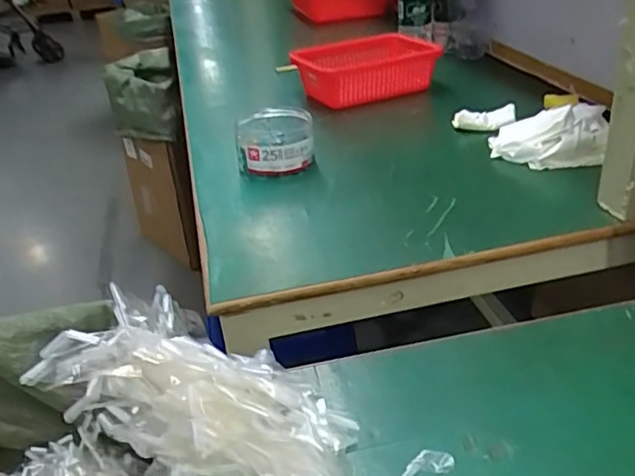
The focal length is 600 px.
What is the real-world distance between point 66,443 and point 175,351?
1.472 feet

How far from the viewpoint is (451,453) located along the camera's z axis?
0.367 meters

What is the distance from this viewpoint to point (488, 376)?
0.423 metres

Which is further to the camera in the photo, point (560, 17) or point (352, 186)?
point (560, 17)

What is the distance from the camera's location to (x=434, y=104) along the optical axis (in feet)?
3.761

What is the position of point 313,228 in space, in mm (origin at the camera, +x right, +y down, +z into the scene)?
(-5, -10, 622)

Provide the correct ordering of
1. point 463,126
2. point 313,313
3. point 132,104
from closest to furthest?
point 313,313 → point 463,126 → point 132,104

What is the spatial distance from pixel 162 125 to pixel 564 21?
1.046 meters

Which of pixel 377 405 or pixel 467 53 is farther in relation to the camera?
pixel 467 53

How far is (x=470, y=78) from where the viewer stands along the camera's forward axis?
120.4 centimetres

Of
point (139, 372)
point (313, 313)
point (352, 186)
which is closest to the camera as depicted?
point (139, 372)

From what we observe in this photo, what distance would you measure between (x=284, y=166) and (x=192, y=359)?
1.447 ft

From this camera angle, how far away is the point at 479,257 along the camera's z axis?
22.32 inches

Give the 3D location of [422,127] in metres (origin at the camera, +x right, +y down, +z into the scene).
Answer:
(0.198, -0.209, 1.134)

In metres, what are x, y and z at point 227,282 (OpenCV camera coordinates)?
(-0.085, 0.043, 0.576)

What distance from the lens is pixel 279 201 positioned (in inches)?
27.93

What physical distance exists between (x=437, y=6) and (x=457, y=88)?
18.8 cm

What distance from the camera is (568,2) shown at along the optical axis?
4.100 ft

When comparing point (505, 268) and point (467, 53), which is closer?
point (505, 268)

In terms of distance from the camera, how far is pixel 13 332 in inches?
29.49

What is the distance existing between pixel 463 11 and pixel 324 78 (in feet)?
1.369

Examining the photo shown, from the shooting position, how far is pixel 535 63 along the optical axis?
1.088 metres

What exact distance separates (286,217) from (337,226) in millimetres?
74
